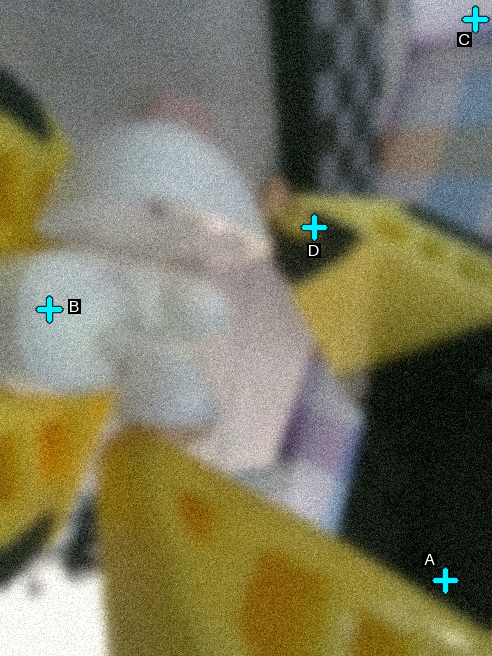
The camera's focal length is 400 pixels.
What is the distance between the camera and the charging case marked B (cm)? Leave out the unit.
4.8
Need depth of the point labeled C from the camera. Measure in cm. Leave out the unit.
61.7
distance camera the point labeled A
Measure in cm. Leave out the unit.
8.8
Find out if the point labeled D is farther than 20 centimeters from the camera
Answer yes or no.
no
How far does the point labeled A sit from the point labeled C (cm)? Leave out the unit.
80.7
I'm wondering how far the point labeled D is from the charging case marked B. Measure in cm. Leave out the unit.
6.7
